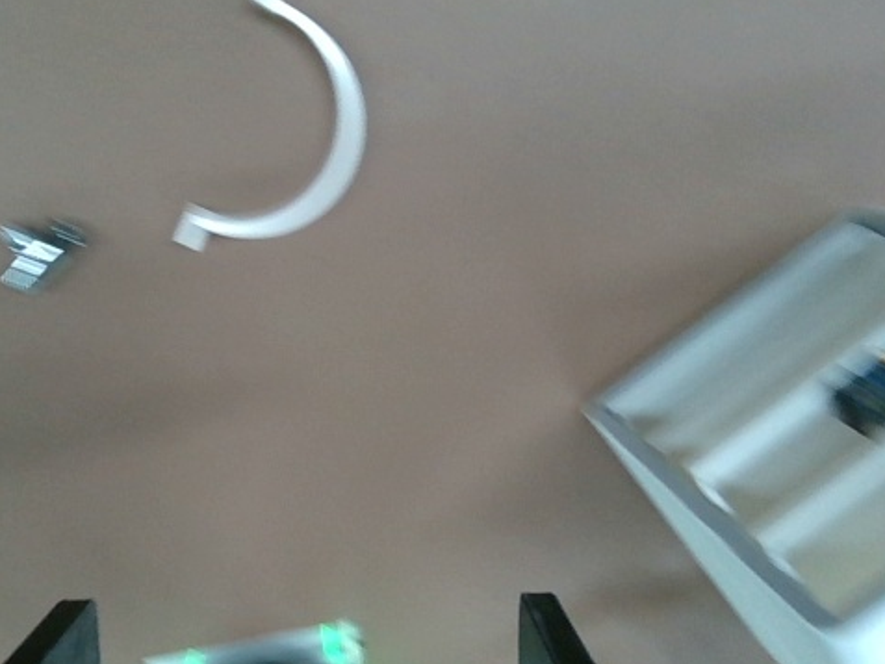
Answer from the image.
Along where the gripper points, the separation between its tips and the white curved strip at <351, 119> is 359 mm.
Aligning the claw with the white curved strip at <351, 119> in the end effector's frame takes 5 mm right and 188 mm up.
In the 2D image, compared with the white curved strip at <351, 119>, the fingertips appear lower.
